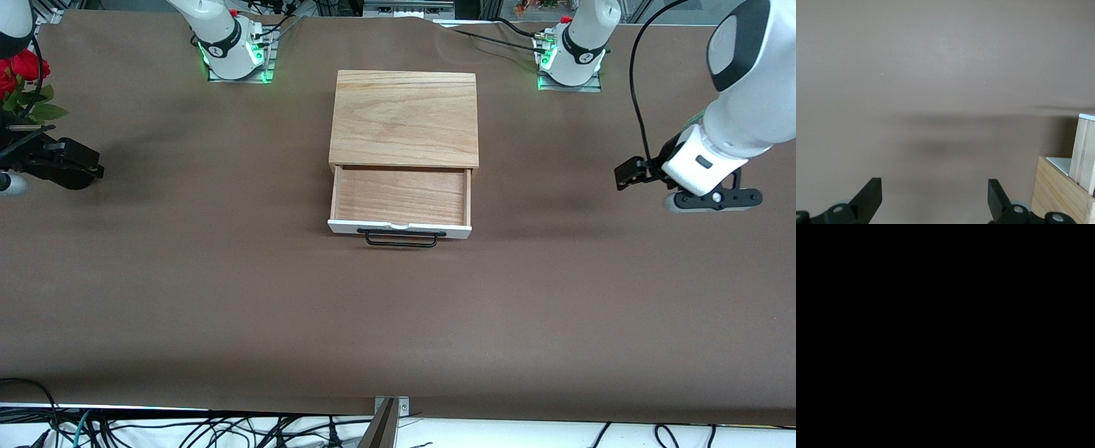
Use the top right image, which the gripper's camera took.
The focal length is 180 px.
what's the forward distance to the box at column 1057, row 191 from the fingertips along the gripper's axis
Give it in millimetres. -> 255 mm.
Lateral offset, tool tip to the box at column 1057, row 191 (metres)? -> Right 0.275 m.
